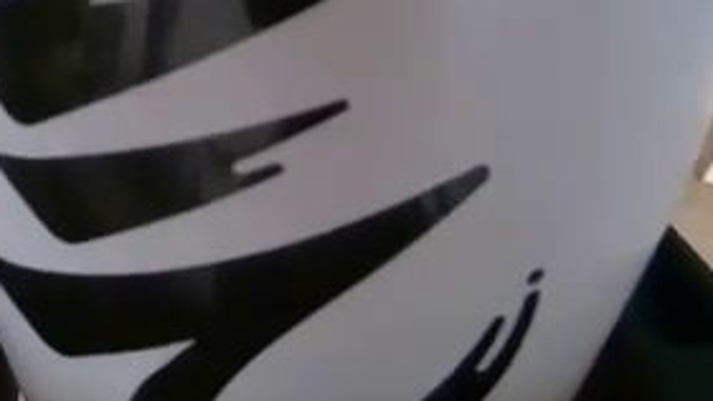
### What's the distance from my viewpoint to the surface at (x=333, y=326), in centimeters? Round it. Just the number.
7

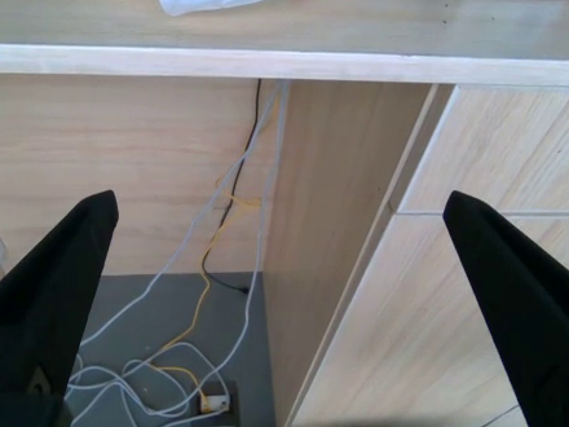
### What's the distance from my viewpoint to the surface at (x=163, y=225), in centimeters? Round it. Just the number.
107

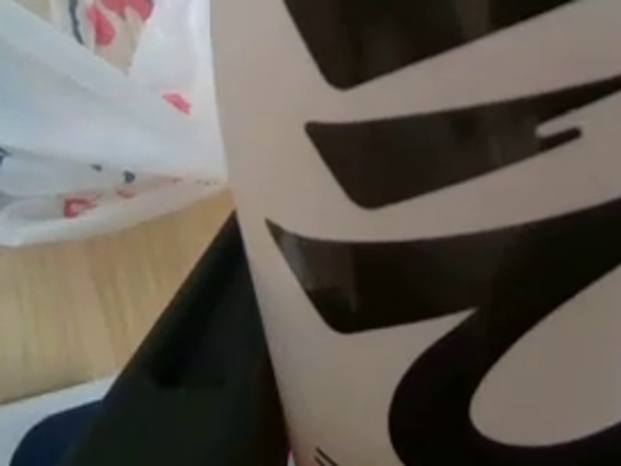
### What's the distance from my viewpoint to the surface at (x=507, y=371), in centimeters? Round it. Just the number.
7

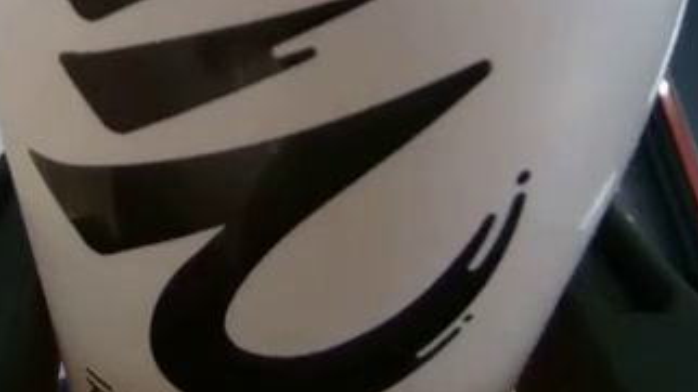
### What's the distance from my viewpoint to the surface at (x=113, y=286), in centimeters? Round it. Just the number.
7

